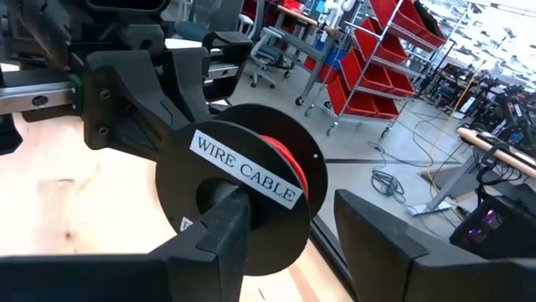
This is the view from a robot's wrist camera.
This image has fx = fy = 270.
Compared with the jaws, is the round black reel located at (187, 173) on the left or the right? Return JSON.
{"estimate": "left"}
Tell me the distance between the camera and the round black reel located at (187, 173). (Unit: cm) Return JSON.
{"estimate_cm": 10.8}
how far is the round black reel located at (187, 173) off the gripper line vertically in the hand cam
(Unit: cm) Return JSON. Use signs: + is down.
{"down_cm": -1.0}
